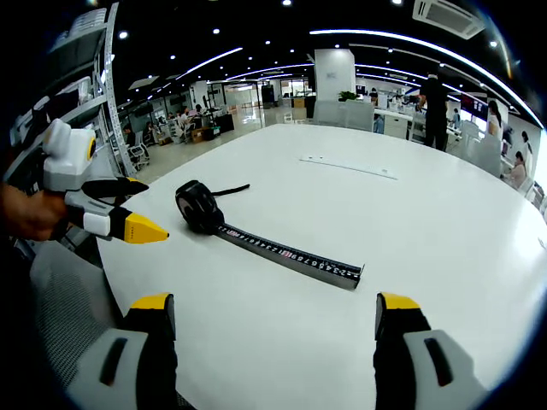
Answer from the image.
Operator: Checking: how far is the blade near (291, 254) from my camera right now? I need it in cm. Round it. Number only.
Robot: 24
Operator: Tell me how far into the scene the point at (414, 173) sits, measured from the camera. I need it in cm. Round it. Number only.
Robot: 43
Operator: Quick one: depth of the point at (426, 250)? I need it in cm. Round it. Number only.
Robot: 22
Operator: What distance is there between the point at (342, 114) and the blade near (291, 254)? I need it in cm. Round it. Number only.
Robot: 117
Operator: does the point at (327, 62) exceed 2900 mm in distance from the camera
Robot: Yes
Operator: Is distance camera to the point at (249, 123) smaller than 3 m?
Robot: No
